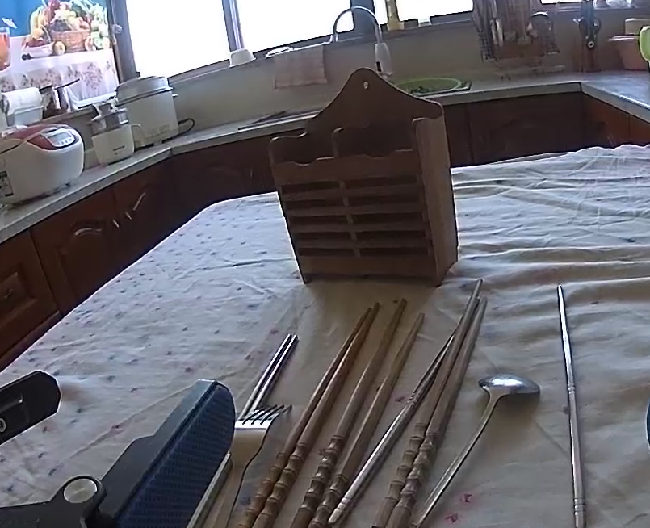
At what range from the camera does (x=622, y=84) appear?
1091 mm

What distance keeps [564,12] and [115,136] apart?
1745 mm

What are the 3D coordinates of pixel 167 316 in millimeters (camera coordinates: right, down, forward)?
(-158, 52, 477)

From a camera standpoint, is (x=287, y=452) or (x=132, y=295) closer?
(x=287, y=452)

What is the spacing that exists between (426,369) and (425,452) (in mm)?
83

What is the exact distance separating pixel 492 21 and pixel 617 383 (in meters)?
1.692

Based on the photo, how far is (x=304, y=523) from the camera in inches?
8.41

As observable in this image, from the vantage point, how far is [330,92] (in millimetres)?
2028

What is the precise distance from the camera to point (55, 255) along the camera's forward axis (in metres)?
1.229

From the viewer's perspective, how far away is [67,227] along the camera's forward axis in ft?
4.209

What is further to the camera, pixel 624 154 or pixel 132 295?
pixel 624 154

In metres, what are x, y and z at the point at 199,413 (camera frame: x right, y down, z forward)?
(-0.027, 0.031, 0.099)

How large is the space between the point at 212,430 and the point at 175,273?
519 millimetres

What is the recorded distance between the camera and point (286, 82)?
2073 mm

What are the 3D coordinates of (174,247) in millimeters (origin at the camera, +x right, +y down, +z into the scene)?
(-221, -22, 702)

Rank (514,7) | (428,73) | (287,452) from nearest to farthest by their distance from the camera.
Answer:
(287,452)
(514,7)
(428,73)

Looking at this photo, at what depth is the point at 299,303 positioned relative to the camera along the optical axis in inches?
17.43

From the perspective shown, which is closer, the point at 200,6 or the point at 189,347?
the point at 189,347

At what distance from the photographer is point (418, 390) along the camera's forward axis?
28.8cm

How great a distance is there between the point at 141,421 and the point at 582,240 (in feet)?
1.317

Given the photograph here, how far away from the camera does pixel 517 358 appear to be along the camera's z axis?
293mm

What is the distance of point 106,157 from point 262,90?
2.542 feet

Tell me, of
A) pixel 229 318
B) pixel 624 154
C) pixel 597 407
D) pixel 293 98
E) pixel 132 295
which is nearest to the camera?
pixel 597 407
